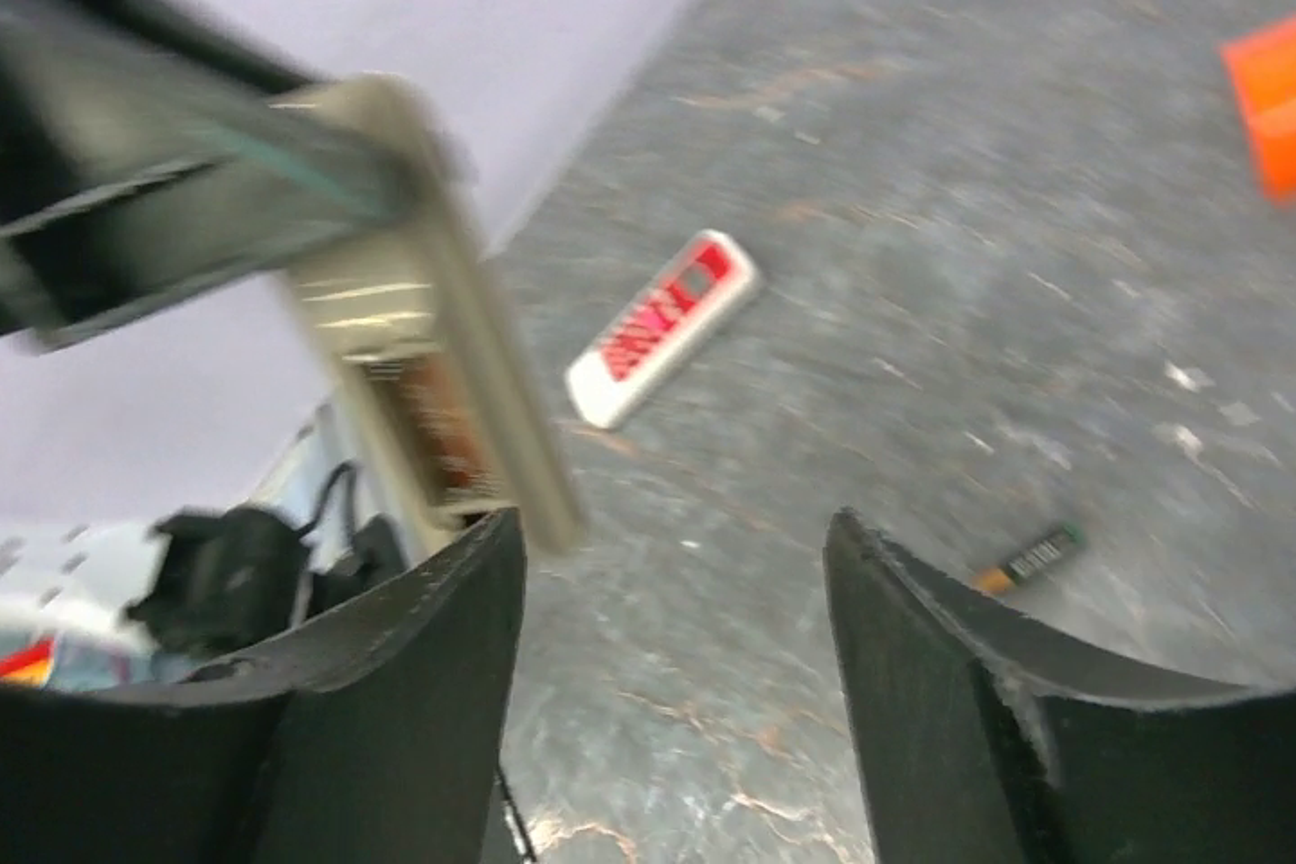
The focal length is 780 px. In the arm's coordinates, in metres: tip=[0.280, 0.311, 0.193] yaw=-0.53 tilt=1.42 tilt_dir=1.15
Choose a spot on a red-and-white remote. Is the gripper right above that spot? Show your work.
Red-and-white remote: at (706, 283)
Where the gripper would land: (977, 682)
Error right in the image ≈ -0.110 m
Error up in the image ≈ 0.233 m
Image right, in the arm's axes = (cos(yaw), sin(yaw)) = (cos(-0.53), sin(-0.53)) = (0.863, -0.506)
Image up, in the arm's axes = (-sin(yaw), cos(yaw)) = (0.506, 0.863)
Move = error right × image right + error up × image up = -0.110 × (0.863, -0.506) + 0.233 × (0.506, 0.863) = (0.023, 0.257) m
Target = tip + move = (0.280, 0.311) + (0.023, 0.257) = (0.303, 0.568) m
Distance to move = √(0.023² + 0.257²) = 0.258 m
Lined up (within 0.02 m)? 0.258 ≥ 0.02, so no
